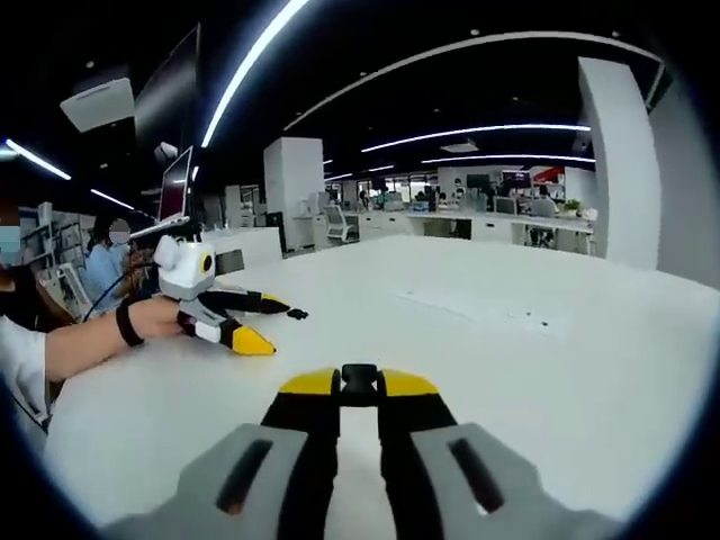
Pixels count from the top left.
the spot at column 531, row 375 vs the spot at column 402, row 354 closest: The spot at column 531, row 375
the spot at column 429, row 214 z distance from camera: 2.73 m
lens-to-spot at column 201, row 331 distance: 0.23 m
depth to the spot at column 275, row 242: 2.12 m
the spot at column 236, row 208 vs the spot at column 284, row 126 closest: The spot at column 284, row 126
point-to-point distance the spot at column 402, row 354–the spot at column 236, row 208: 5.93 m
